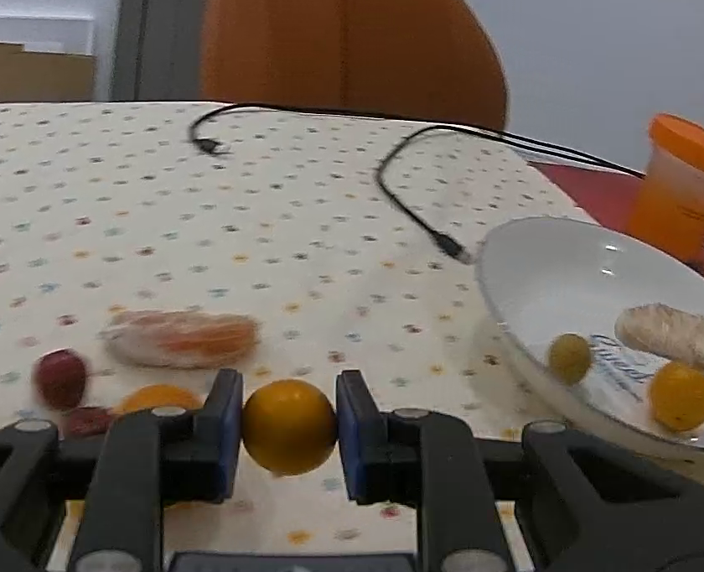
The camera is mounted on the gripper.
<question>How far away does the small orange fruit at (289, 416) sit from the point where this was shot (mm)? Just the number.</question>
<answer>132</answer>
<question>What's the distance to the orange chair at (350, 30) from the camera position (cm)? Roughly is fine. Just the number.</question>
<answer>75</answer>
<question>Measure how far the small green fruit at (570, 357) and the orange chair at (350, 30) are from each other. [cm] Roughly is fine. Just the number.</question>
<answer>58</answer>
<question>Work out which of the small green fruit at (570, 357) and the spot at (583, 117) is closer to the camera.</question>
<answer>small green fruit at (570, 357)</answer>
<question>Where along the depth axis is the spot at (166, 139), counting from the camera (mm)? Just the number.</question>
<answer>471</answer>
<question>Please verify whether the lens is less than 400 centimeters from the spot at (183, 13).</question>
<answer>yes</answer>
